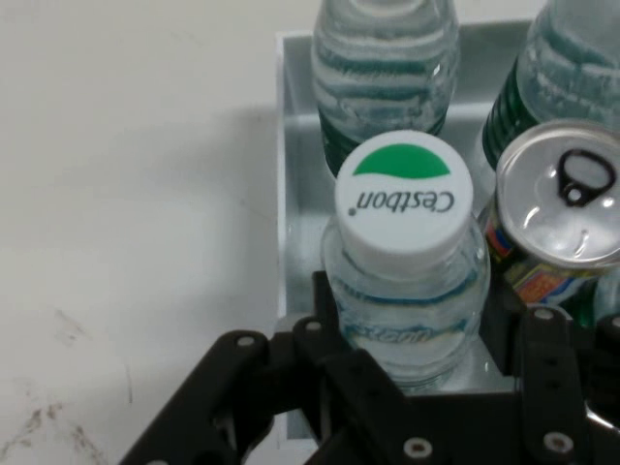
The drink can at pixel (562, 202) or the point at (246, 290), farther from camera? Return JSON. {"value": "point at (246, 290)"}
Where along the depth axis is the point at (206, 148), counting from the camera? (Unit: metres) Return JSON. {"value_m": 0.371}
Say how much deeper the point at (63, 450) sits than the point at (344, 109). (Unit: metres) Return JSON. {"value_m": 0.080}
Estimate depth: the point at (324, 330). (Unit: metres) Return JSON. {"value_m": 0.144}
Estimate the distance that separates the drink can at pixel (562, 202) and the point at (246, 290). (Unit: metres) Return JSON. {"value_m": 0.189}
The point at (235, 274) and the point at (559, 188): distance? (Unit: metres) Return JSON. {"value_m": 0.194}
